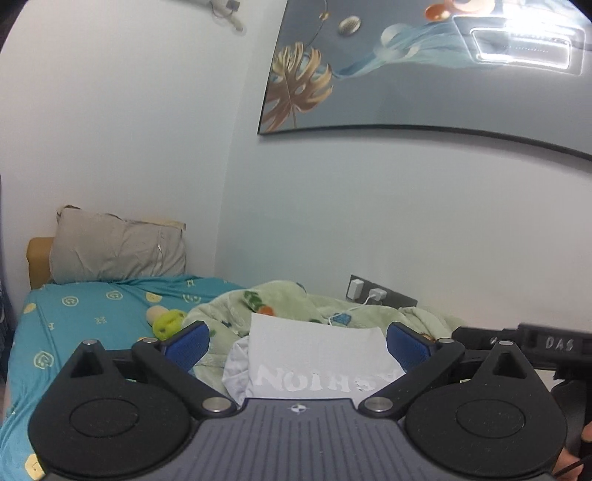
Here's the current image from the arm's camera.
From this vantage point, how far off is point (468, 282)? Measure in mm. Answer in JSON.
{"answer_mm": 655}
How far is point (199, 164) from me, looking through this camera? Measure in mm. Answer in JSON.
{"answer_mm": 1396}
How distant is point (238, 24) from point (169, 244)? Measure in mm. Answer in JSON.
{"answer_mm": 1404}
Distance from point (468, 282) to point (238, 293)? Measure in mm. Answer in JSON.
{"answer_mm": 606}
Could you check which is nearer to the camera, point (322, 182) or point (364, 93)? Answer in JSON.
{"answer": "point (364, 93)"}
